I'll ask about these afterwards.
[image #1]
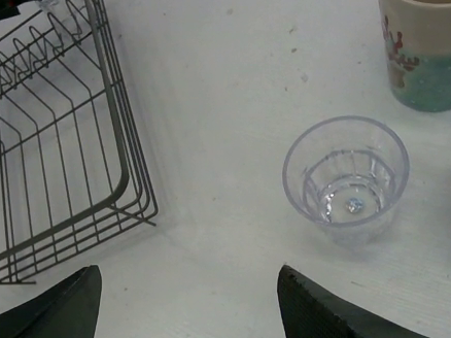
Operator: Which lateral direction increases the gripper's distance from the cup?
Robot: left
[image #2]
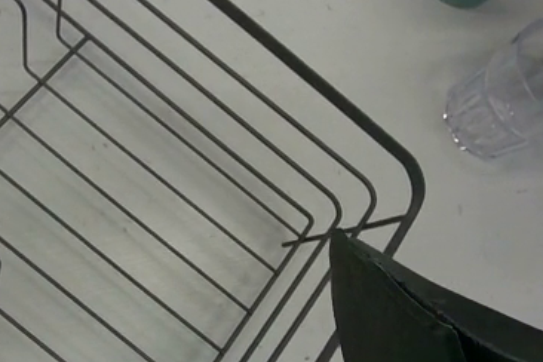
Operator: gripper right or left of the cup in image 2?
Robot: left
